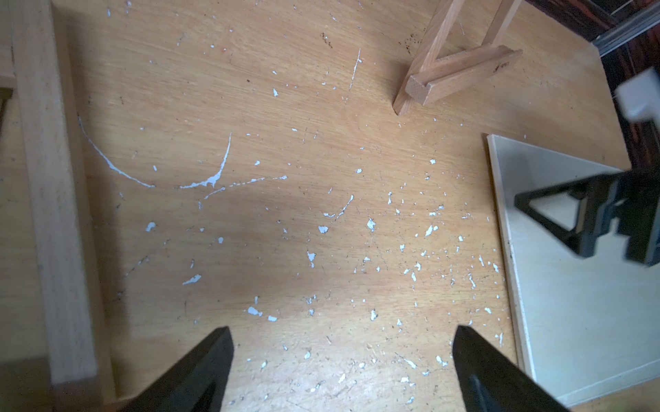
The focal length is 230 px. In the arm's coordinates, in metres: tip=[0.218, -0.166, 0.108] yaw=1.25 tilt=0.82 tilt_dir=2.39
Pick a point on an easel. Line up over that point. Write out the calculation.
Easel: at (436, 78)
Spot straight below the gripper: (286, 307)
Gap right in the picture ≈ 0.130 m
Gap up in the picture ≈ 0.205 m
Picture right, in the arm's axes = (cos(yaw), sin(yaw)) = (cos(1.25), sin(1.25)) = (0.315, 0.949)
Picture up, in the arm's axes = (-sin(yaw), cos(yaw)) = (-0.949, 0.315)
Move = gap right × picture right + gap up × picture up = 0.130 × (0.315, 0.949) + 0.205 × (-0.949, 0.315) = (-0.154, 0.188) m
New position = tip + move = (0.218, -0.166) + (-0.154, 0.188) = (0.064, 0.022) m
Length of the move = √((-0.154)² + 0.188²) = 0.243 m
Lined up already (within 0.02 m)? 0.243 ≥ 0.02, so no
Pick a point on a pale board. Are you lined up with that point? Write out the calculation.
Pale board: at (585, 305)
Spot straight below the gripper: (286, 307)
Gap right in the picture ≈ 0.419 m
Gap up in the picture ≈ -0.018 m
Picture right, in the arm's axes = (cos(yaw), sin(yaw)) = (cos(1.25), sin(1.25)) = (0.315, 0.949)
Picture up, in the arm's axes = (-sin(yaw), cos(yaw)) = (-0.949, 0.315)
Move = gap right × picture right + gap up × picture up = 0.419 × (0.315, 0.949) + (-0.018) × (-0.949, 0.315) = (0.149, 0.392) m
New position = tip + move = (0.218, -0.166) + (0.149, 0.392) = (0.367, 0.226) m
Length of the move = √(0.149² + 0.392²) = 0.419 m
Lined up (within 0.02 m)? 0.419 ≥ 0.02, so no
